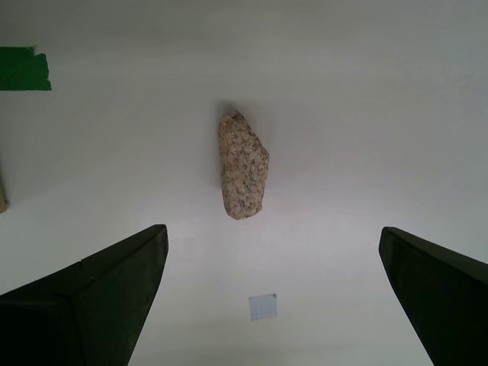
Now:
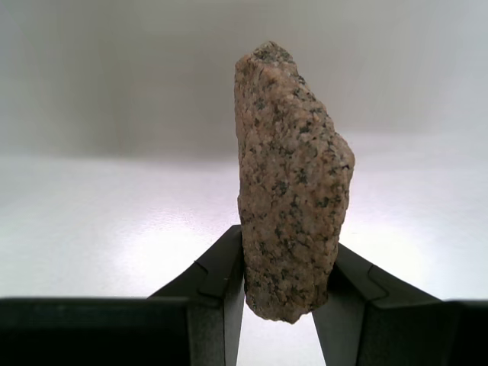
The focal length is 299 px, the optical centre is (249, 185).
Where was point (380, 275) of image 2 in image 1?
on the gripper
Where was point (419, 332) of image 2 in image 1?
on the gripper
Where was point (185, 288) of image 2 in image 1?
on the gripper
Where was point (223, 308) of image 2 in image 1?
on the gripper
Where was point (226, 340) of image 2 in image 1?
on the gripper
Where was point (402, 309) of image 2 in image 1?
on the gripper
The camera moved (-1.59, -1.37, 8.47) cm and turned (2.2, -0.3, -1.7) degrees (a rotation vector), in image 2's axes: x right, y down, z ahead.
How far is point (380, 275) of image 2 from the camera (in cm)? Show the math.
In image 1: it moves with the camera, so can't triangulate
Estimated depth ≈ 6.8 cm
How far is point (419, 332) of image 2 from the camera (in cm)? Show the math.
In image 1: it moves with the camera, so can't triangulate
Estimated depth ≈ 4.2 cm
